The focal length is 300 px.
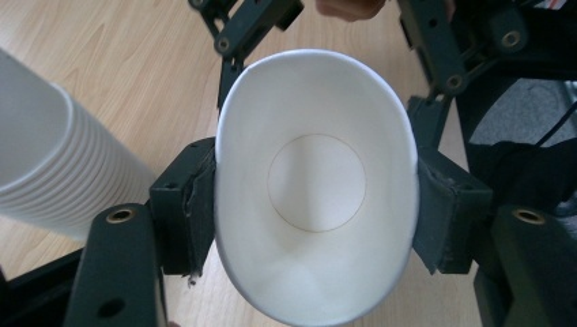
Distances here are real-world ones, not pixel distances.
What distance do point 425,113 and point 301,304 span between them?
0.259 feet

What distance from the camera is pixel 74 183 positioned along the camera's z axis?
0.522ft

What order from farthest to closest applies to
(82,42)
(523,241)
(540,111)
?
(540,111) → (82,42) → (523,241)

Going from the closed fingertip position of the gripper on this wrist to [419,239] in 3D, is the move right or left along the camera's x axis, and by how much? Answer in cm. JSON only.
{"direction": "right", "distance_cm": 2.8}

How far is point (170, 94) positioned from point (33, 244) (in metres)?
0.165

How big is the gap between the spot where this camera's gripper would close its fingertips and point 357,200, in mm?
18

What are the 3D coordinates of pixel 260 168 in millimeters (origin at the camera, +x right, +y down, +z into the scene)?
(-10, 2, 113)

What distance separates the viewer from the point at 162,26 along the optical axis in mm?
338

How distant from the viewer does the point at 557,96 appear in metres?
1.008

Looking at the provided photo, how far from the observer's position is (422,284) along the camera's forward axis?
197 mm

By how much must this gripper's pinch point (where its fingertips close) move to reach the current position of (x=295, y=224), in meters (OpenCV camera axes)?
(-0.007, 0.018, 0.006)

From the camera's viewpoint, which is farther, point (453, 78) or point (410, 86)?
point (410, 86)

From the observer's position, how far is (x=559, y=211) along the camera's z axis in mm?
236

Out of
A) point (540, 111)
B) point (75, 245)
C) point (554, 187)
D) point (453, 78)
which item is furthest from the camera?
point (540, 111)

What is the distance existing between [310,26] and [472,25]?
0.239m

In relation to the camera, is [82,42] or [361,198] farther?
[82,42]

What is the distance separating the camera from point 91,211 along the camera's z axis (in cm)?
17.9

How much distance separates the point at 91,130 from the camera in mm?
168

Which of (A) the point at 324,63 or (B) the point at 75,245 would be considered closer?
(A) the point at 324,63

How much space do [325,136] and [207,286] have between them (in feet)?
0.482

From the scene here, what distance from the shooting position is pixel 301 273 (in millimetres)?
97

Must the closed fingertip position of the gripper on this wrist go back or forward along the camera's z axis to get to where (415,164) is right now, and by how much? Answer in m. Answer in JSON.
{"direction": "back", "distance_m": 0.023}

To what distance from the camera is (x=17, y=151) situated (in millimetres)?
131

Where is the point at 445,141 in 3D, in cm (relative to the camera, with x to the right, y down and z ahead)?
(13.5, -1.9, 24.9)

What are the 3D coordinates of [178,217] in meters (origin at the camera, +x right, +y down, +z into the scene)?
(-0.027, 0.013, 0.072)

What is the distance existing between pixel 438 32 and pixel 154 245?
0.381ft

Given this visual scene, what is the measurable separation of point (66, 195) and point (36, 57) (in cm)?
26.4
